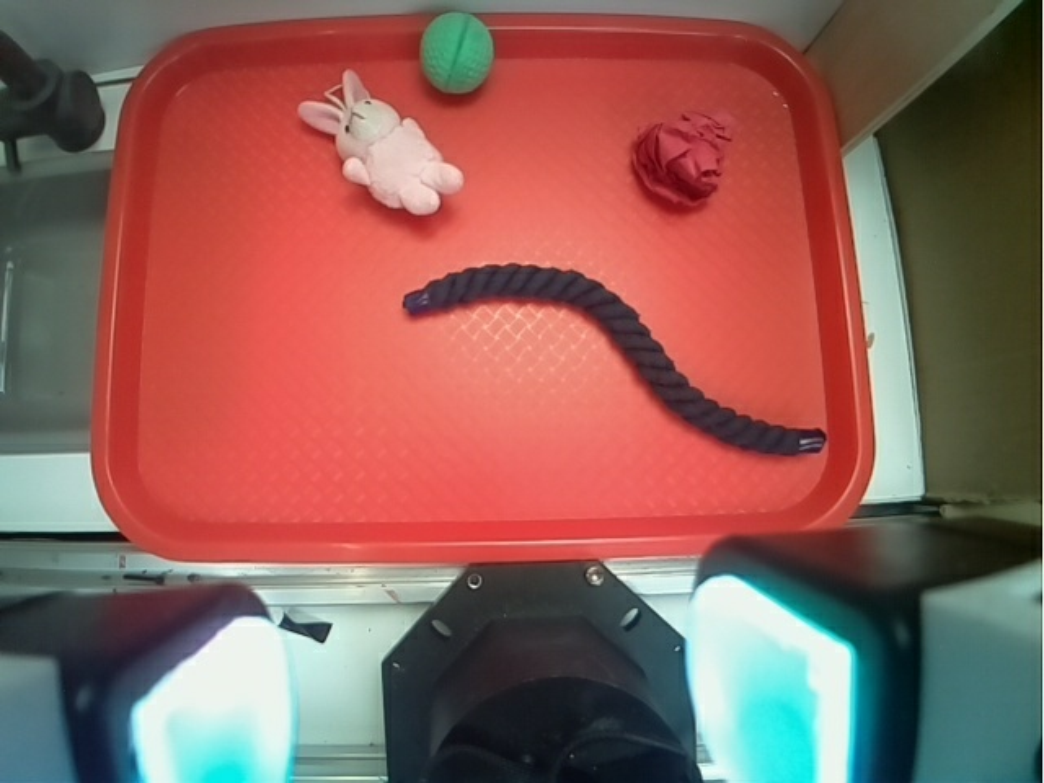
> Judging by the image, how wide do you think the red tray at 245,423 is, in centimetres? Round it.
26 cm.
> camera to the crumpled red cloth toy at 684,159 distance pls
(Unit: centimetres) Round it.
26 cm.
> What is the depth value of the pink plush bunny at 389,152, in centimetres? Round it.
26 cm.
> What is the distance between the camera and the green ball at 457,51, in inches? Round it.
11 in.
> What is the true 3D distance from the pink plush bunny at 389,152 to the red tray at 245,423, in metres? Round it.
0.16 m.
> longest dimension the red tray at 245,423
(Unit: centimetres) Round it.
41 cm.
